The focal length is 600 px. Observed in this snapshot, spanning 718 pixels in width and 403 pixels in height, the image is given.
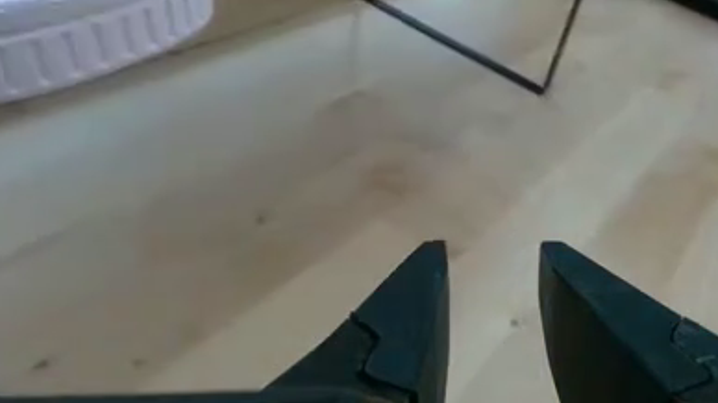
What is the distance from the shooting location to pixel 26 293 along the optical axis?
0.920 feet

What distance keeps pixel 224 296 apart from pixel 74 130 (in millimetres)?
151

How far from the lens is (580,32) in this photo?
0.551 metres

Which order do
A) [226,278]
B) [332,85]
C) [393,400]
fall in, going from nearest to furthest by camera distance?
[393,400]
[226,278]
[332,85]

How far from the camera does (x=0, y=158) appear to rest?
340mm

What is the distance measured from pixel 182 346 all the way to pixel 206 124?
6.19 inches

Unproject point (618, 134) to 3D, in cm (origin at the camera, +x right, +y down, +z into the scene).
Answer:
(19.4, -5.0, 42.3)

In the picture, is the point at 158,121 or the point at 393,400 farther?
the point at 158,121

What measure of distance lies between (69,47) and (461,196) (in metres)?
0.265

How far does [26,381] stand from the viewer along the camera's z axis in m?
0.251

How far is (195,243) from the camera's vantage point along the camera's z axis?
1.016ft

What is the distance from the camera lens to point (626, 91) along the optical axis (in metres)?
0.473

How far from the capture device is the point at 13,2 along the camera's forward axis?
0.108 m

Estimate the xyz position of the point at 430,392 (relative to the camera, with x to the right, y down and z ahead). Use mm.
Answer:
(9, 23, 73)

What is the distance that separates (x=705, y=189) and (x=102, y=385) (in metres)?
0.371

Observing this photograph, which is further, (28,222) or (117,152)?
(117,152)

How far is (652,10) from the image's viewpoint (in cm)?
62.0

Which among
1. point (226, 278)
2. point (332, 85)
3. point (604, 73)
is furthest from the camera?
point (604, 73)

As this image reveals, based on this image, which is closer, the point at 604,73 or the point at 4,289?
the point at 4,289

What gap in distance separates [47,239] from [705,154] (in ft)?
1.388

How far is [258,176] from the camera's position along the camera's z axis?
1.148ft

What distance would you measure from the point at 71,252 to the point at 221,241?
0.066m

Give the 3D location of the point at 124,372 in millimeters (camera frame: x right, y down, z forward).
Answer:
(-92, 67, 257)
